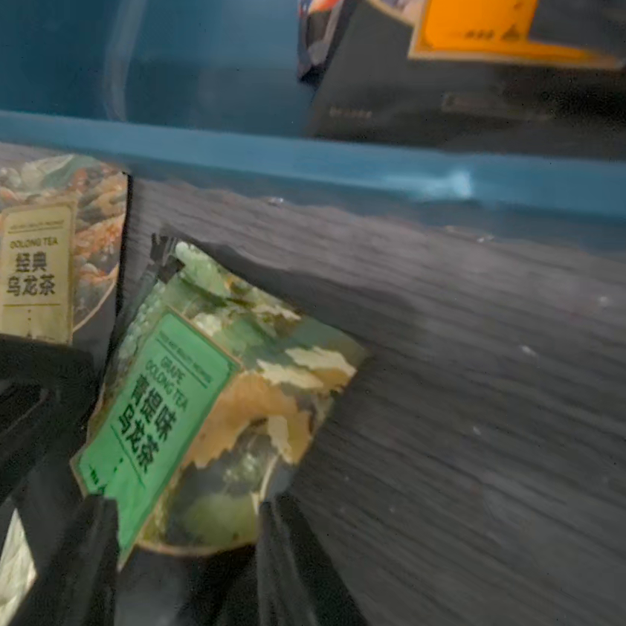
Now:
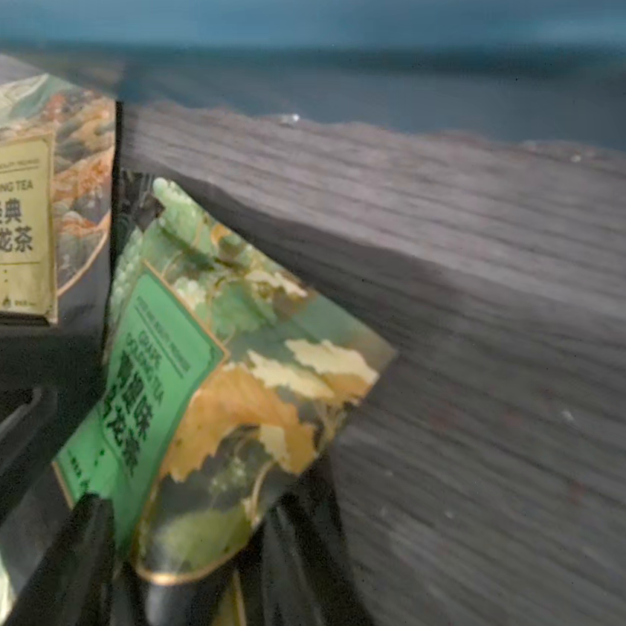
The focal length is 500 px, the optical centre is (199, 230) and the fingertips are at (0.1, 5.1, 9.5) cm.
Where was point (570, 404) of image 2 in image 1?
[478, 422]
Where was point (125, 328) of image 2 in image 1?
[145, 357]
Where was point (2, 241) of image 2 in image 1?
[28, 286]
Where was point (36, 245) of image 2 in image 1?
[57, 290]
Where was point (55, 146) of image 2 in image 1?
[77, 211]
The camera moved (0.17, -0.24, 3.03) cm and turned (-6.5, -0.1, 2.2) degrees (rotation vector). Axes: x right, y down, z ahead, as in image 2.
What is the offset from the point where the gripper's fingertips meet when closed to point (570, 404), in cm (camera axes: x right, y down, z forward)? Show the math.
In image 1: (478, 422)
Lens distortion: small
With the camera's turn undone = (478, 422) rotated by (6.5, 0.1, -2.2) degrees = (475, 349)
Shift in x = 475 − 570 = -95 px
Pixels from centre = 475 − 199 = 276 px
Depth = (focal length × move right − pixels from centre × move ahead) / shift = (500 × 0.17 − 276 × 3.03) / (-95) = (85 − 836.28) / (-95) = -751.28 / (-95) = 7.9 cm
Right of the camera ≈ 5.9 cm
Down from the camera ≈ 2.6 cm
Offset = (right, down, depth) − fingertips = (5.9, 2.6, 7.9) − (0.1, 5.1, 9.5) = (5.8, -2.5, -1.6) cm
Between the fingers? no
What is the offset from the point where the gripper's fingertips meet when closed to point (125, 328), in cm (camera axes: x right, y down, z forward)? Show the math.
In image 1: (145, 357)
Lens distortion: small, but non-square pixels can throw off triangulation
Depth ≈ 10.5 cm
Right of the camera ≈ -1.6 cm
Down from the camera ≈ 1.9 cm
Offset = (right, down, depth) − fingertips = (-1.6, 1.9, 10.5) − (0.1, 5.1, 9.5) = (-1.7, -3.2, 1.0) cm
Between the fingers? no
